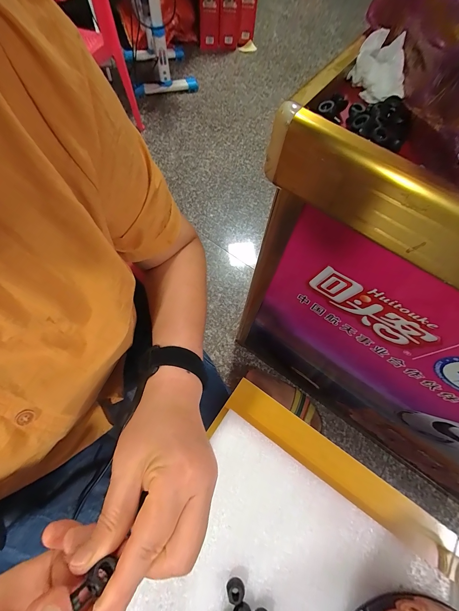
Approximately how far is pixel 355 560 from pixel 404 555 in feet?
0.17

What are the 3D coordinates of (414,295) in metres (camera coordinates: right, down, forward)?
(0.201, -0.010, 0.286)

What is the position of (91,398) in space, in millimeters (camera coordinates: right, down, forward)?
(-134, 90, 255)

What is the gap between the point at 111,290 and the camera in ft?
0.72

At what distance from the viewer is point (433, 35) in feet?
0.67

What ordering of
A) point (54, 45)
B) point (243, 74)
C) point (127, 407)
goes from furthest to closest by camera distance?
point (243, 74) > point (127, 407) > point (54, 45)

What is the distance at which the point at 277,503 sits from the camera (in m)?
0.28

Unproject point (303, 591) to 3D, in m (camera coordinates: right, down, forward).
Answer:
(0.071, 0.275, 0.252)

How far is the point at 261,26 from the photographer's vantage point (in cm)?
127.7

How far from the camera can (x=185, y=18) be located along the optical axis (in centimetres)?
116.8

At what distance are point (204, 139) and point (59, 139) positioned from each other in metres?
1.09

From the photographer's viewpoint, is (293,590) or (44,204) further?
(293,590)

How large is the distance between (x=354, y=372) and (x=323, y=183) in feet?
1.27

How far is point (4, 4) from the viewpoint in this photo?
131mm

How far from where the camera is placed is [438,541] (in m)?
0.28

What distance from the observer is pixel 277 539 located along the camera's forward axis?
26.4cm

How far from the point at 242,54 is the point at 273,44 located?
157 millimetres

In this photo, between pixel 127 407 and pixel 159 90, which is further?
pixel 159 90

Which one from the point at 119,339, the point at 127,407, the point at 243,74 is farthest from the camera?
the point at 243,74

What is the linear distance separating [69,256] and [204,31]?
1536 millimetres

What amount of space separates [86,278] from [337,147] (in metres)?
0.22

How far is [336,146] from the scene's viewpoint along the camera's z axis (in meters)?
0.21

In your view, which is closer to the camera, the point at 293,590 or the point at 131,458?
the point at 131,458
